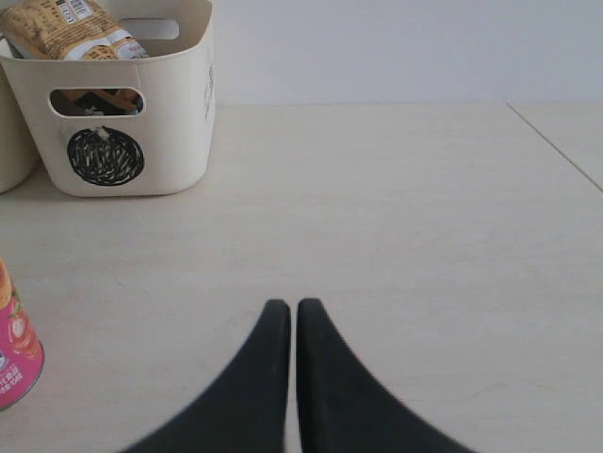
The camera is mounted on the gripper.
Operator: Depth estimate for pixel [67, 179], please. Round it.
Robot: About 46 centimeters
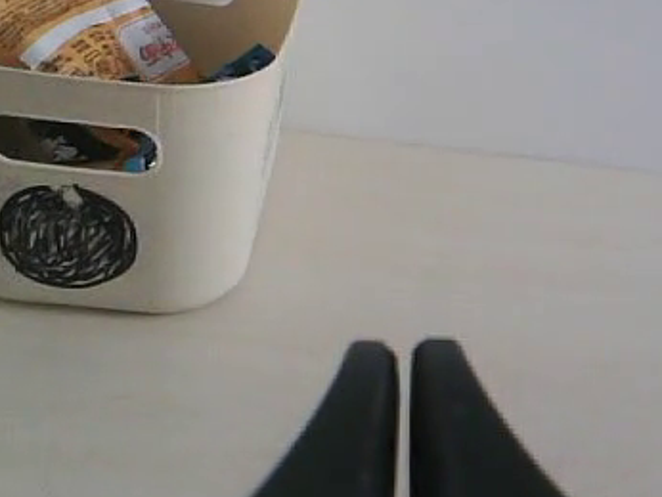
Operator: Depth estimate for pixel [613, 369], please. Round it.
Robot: About 51 centimeters
